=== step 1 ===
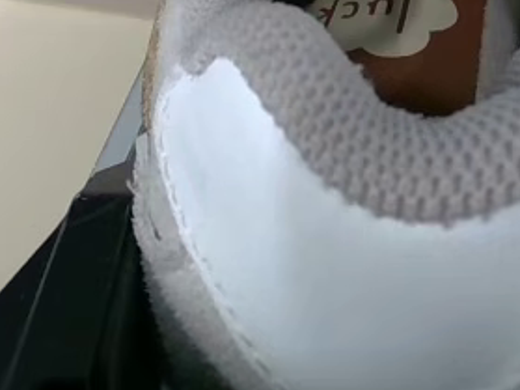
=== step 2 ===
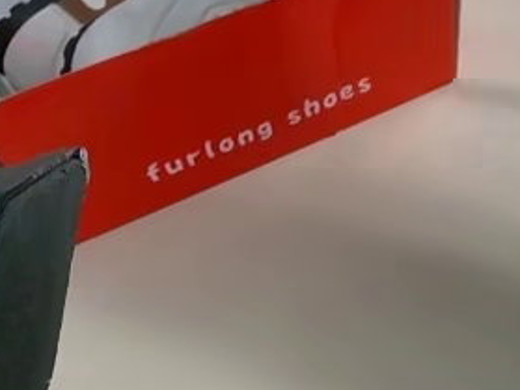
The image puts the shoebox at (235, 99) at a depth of 11.4 inches.
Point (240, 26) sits 10.6 inches from the camera.
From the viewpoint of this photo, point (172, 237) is 11.8 inches away.
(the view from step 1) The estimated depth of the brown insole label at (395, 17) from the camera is 3.3 inches.
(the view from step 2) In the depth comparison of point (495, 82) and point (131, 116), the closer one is point (131, 116).
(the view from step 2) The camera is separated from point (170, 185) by 11.9 inches.
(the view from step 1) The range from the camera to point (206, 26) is 2.5 inches.
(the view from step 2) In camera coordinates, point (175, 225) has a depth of 12.0 inches.
